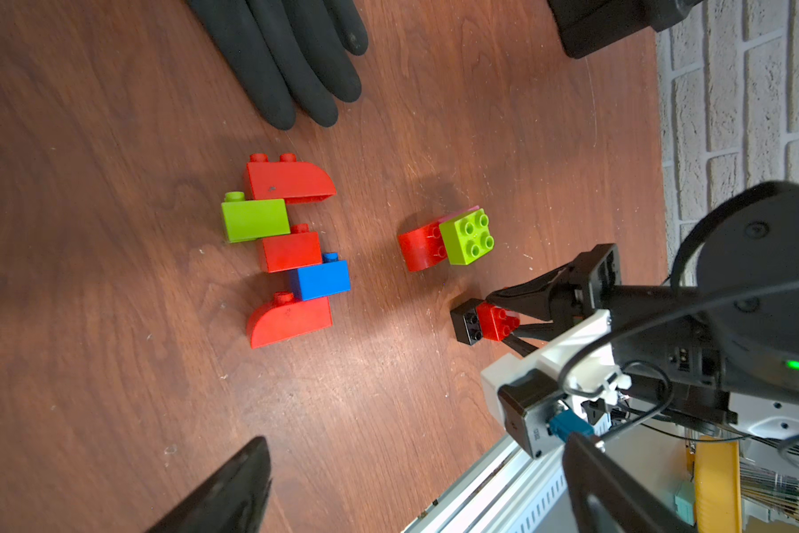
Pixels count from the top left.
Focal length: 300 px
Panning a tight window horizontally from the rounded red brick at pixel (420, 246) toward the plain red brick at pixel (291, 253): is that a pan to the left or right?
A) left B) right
A) left
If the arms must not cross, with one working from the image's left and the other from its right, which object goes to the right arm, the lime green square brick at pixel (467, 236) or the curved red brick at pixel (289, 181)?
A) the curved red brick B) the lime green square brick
B) the lime green square brick
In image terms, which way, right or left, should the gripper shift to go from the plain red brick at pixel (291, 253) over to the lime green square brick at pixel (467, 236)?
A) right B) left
A) right
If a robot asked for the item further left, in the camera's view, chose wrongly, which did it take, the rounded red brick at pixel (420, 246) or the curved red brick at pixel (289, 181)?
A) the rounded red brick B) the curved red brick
A) the rounded red brick
